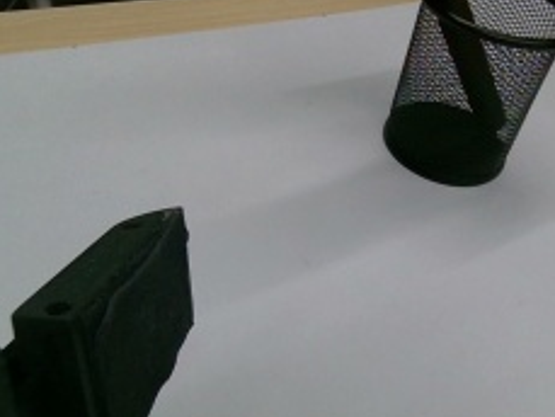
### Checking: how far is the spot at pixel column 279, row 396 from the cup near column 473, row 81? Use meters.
0.184 meters

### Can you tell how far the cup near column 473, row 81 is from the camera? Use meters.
0.267 meters

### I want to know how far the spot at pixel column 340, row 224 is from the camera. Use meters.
0.285 meters

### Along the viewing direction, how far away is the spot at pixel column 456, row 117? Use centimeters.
28.5 centimeters

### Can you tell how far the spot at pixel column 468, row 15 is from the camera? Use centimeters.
27.1 centimeters

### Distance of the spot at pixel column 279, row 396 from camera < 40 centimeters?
Yes

